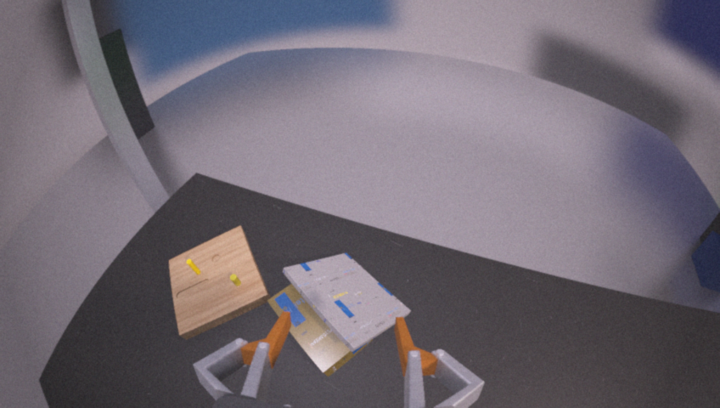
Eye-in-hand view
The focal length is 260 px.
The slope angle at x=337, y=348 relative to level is 0 deg.
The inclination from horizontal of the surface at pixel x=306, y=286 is 31 deg.
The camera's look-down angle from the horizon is 45 deg.
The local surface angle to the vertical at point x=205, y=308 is 90 deg.
